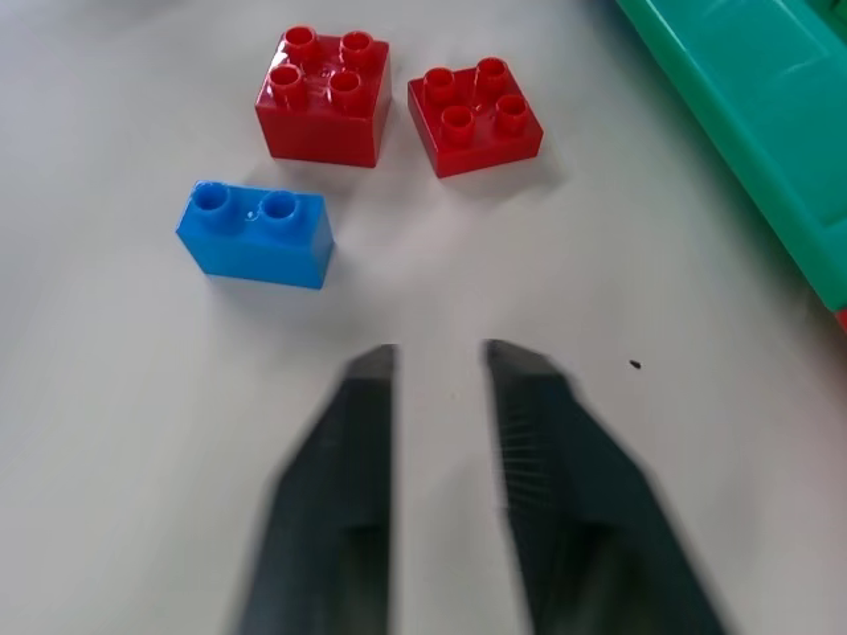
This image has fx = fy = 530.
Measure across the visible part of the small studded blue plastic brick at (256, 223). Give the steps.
Real size ≈ 2.4 cm
Opposite edges: (249, 278), (261, 189)
Size in the image = sqrt((261 - 249)^2 + (278 - 189)^2) = 90 px
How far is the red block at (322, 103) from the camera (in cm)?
15.3
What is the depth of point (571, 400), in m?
0.075
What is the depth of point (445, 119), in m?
0.148
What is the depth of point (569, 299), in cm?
14.2
